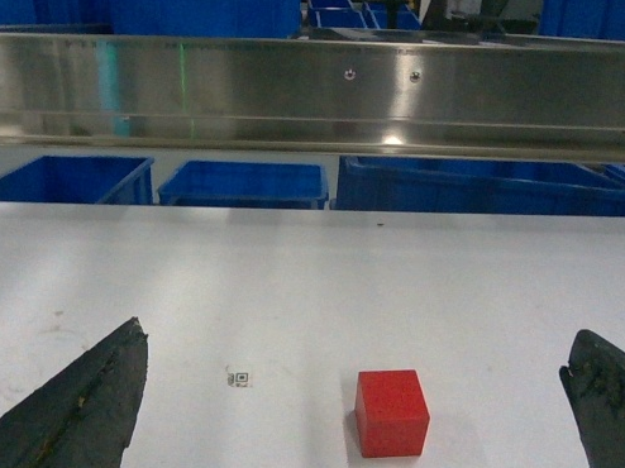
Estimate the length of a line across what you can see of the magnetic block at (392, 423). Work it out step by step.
Real size ~ 4.9 cm
Edge pixels: (392, 371), (392, 457)
Size in the image = 457 - 371 = 86 px
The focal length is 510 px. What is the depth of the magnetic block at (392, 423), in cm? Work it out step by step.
Distance from the camera = focal length * real size / size in the image = 510 * 4.9 / 86 = 29.1 cm
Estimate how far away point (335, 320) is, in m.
0.40
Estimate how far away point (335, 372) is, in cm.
35.4
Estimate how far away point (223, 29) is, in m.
0.89
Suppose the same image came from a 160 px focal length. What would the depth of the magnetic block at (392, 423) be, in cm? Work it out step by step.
Distance from the camera = focal length * real size / size in the image = 160 * 4.9 / 86 = 9.1 cm
